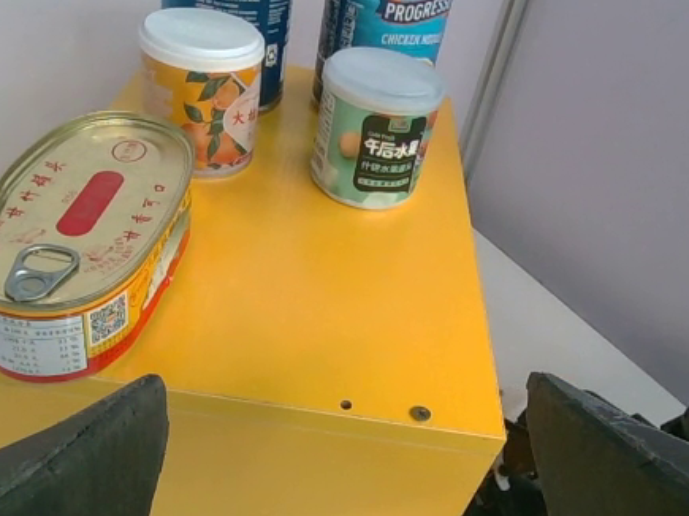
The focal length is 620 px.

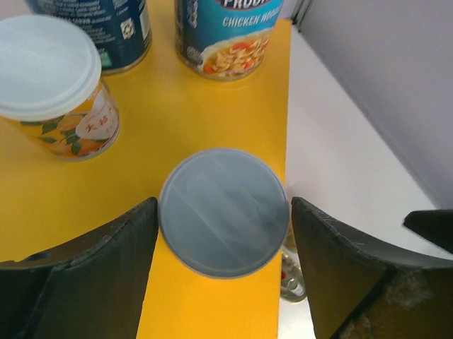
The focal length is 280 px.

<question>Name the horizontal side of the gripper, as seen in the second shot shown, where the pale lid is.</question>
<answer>left</answer>
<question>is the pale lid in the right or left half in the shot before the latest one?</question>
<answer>left</answer>
